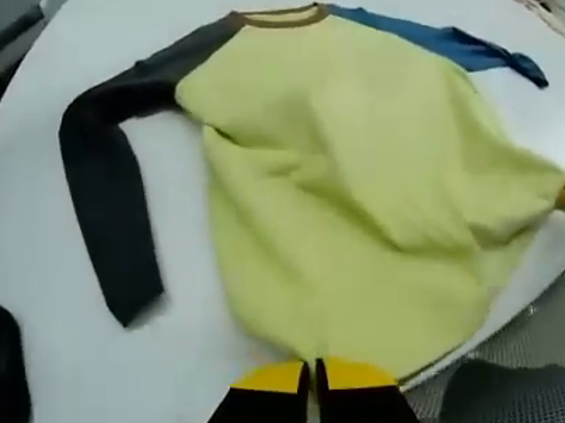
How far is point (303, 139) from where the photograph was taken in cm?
20.4

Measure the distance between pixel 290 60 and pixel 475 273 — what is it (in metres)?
0.26

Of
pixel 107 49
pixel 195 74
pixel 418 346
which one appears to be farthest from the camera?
pixel 107 49

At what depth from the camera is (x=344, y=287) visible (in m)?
0.15

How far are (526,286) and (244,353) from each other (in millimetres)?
221

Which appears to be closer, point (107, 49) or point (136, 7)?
point (107, 49)

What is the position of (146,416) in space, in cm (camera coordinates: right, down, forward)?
(-8.7, 12.1, 13.4)

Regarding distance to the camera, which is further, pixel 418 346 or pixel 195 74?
pixel 195 74

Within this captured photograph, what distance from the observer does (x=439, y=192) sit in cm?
18.6

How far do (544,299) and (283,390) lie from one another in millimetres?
236

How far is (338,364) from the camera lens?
94 mm

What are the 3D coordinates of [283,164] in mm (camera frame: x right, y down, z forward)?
(1, -32, 199)

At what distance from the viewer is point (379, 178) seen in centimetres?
19.0

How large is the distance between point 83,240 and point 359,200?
7.80 inches

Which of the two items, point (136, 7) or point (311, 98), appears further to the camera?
point (136, 7)

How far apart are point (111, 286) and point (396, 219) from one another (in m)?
0.18

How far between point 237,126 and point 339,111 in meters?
0.08

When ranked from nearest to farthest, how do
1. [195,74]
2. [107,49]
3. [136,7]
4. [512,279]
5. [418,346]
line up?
1. [418,346]
2. [512,279]
3. [195,74]
4. [107,49]
5. [136,7]

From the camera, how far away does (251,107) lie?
0.23 metres

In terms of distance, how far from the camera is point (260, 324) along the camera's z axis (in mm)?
156

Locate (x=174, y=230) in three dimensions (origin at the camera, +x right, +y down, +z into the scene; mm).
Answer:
(-73, 12, 192)

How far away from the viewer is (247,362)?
0.507 ft

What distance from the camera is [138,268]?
17.4 centimetres
